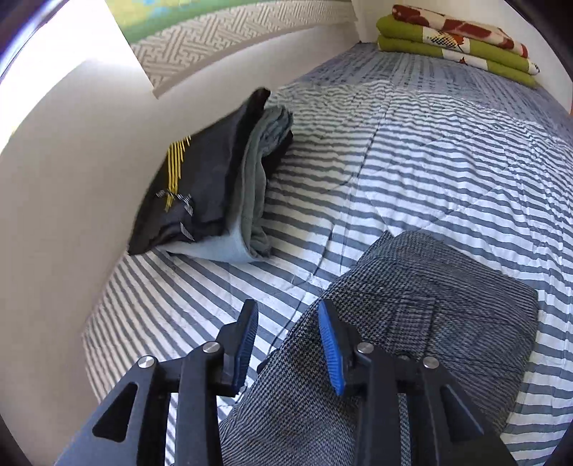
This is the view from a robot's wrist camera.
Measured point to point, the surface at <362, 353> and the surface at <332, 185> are 9.9 inches apart.
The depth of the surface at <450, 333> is 4.8 inches.
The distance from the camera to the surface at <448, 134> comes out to 10.4 inches.
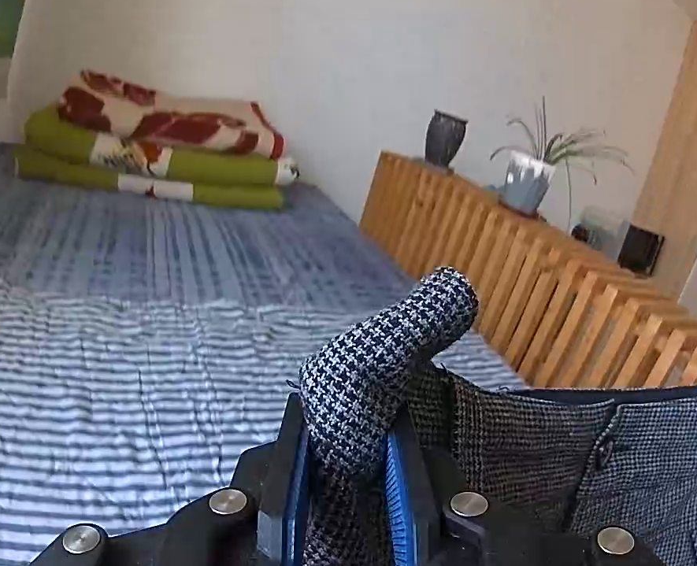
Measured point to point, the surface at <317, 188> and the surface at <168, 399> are 63.0 inches apart.
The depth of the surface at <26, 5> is 51.0 inches.
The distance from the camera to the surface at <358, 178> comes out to 86.0 inches.
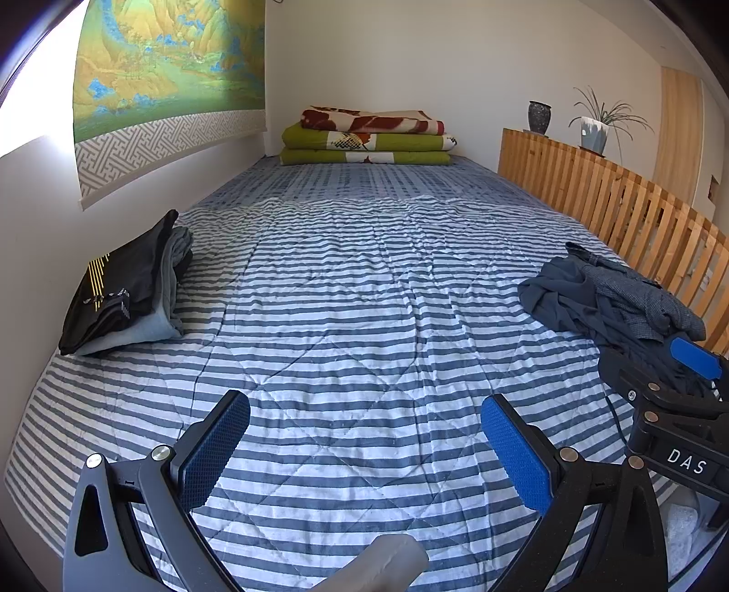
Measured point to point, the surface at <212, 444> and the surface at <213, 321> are 13.4 inches apart.
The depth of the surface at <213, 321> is 14.5 inches.
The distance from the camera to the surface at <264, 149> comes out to 62.3 inches.
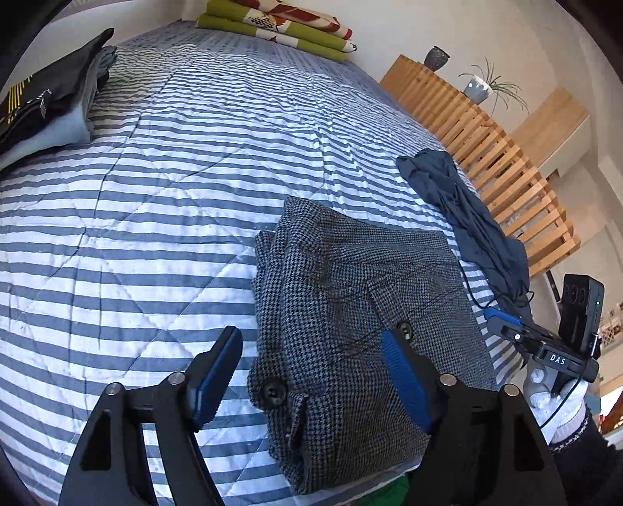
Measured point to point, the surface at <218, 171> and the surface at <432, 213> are 14.5 inches apart.
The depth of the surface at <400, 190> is 15.5 inches.
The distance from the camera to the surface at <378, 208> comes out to 12.9 inches.
